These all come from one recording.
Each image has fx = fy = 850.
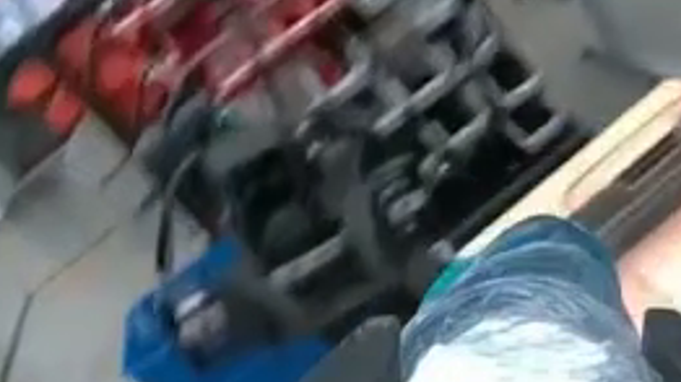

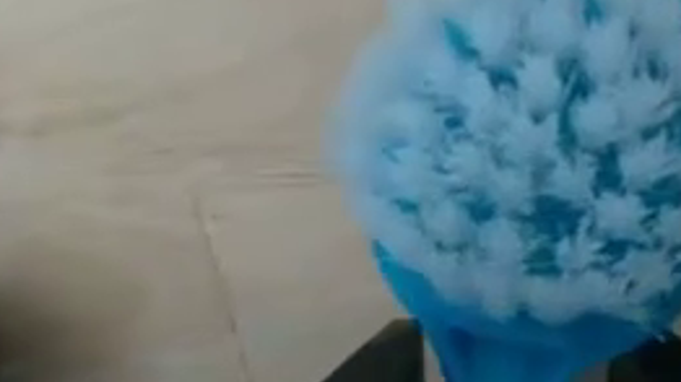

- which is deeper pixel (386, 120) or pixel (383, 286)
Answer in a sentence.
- Of pixel (386, 120) and pixel (383, 286), the one farther from the camera is pixel (383, 286).
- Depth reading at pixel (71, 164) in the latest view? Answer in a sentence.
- Pixel (71, 164) in the latest view is at a depth of 0.5 feet.
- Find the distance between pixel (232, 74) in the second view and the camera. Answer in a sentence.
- Pixel (232, 74) in the second view sits 0.4 feet from the camera.
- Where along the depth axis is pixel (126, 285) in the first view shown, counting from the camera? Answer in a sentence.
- The camera sees pixel (126, 285) in the first view shown at a depth of 13.4 feet.
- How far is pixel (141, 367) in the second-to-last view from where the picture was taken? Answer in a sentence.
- The distance between the lens and pixel (141, 367) in the second-to-last view is 7.7 feet.
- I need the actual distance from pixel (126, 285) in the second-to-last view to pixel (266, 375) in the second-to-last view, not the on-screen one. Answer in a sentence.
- The distance of pixel (126, 285) in the second-to-last view from pixel (266, 375) in the second-to-last view is about 6.4 feet.
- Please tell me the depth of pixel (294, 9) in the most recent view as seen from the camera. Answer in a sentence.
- Pixel (294, 9) in the most recent view lies at roughly 0.4 feet from the camera.
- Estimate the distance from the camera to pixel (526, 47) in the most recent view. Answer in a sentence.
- Pixel (526, 47) in the most recent view appears at a camera distance of 0.3 feet.
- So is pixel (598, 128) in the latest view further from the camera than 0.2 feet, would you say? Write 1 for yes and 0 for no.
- 1
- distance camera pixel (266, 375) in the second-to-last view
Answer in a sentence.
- The distance between the camera and pixel (266, 375) in the second-to-last view comes out to 7.5 feet.
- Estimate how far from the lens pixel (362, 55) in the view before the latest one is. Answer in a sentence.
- Pixel (362, 55) in the view before the latest one is at a depth of 7.6 feet.
